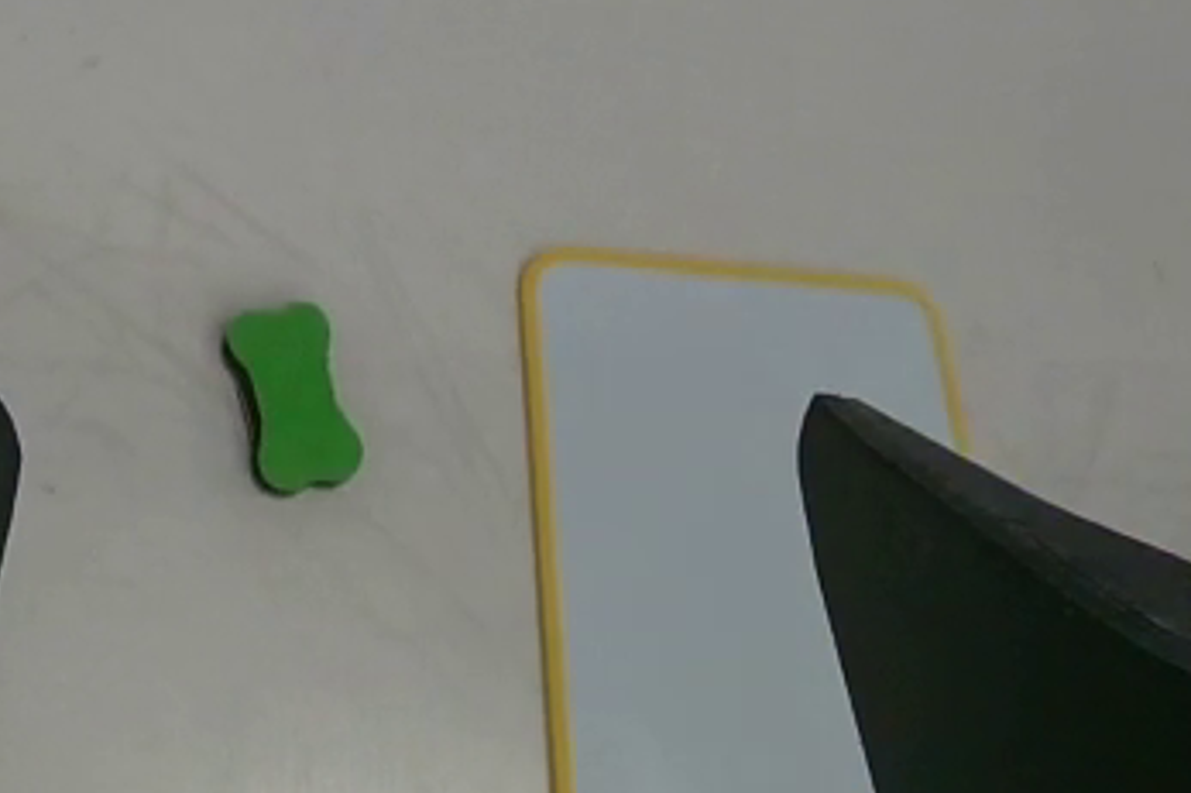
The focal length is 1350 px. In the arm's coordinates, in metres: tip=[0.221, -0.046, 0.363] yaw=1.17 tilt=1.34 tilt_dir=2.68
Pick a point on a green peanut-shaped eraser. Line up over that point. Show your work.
Green peanut-shaped eraser: at (310, 444)
Where the gripper would land: (144, 749)
Error right in the picture ≈ 0.052 m
Error up in the picture ≈ 0.110 m
Picture right, in the arm's axes = (cos(yaw), sin(yaw)) = (cos(1.17), sin(1.17)) = (0.390, 0.921)
Picture up, in the arm's axes = (-sin(yaw), cos(yaw)) = (-0.921, 0.390)
Move = error right × picture right + error up × picture up = 0.052 × (0.390, 0.921) + 0.110 × (-0.921, 0.390) = (-0.081, 0.091) m
Goal = tip + move = (0.221, -0.046) + (-0.081, 0.091) = (0.140, 0.045) m
Length of the move = √((-0.081)² + 0.091²) = 0.122 m
Lined up already (within 0.02 m)? 0.122 ≥ 0.02, so no
